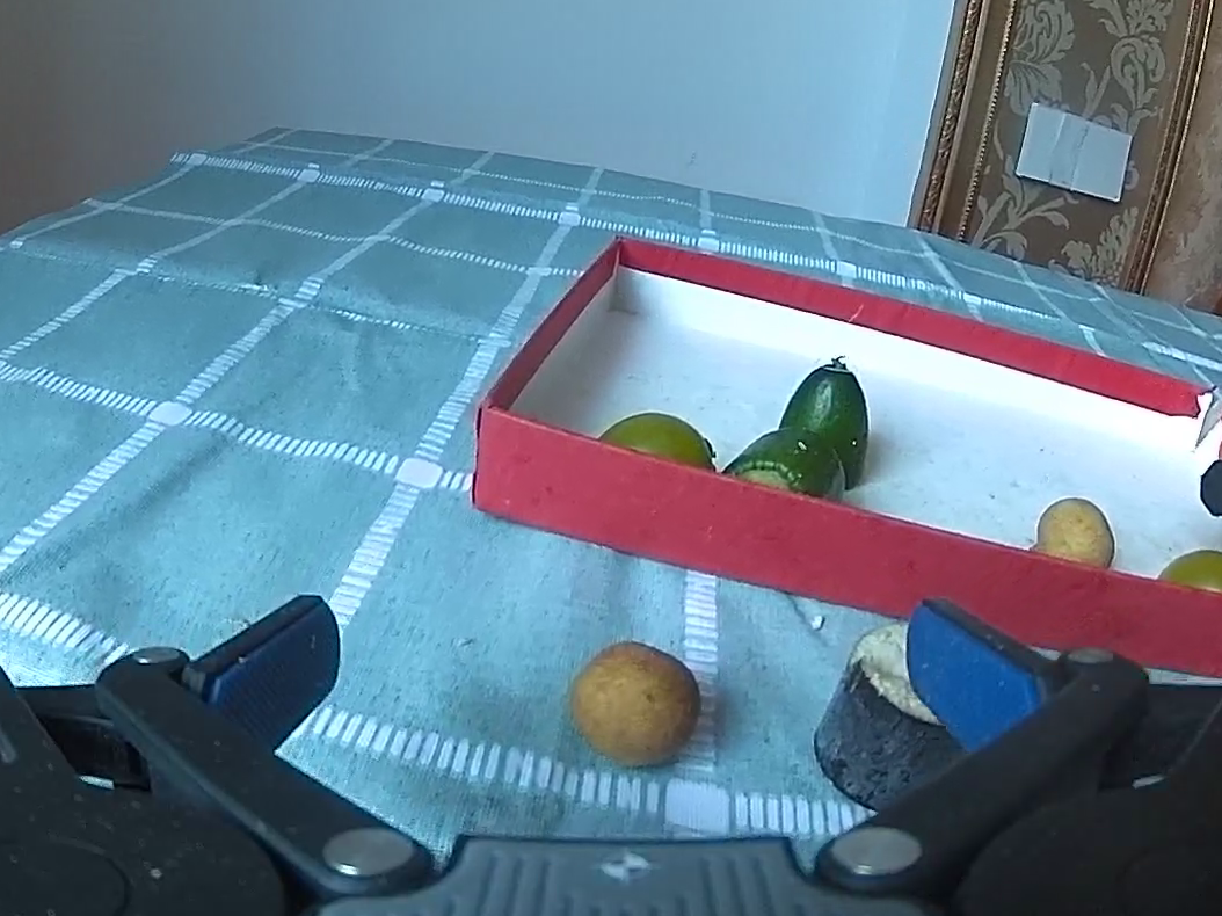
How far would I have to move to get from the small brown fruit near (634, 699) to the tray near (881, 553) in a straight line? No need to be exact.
0.09 m.
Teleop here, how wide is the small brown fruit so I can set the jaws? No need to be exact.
0.03 m.
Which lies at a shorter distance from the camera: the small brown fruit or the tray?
The small brown fruit.
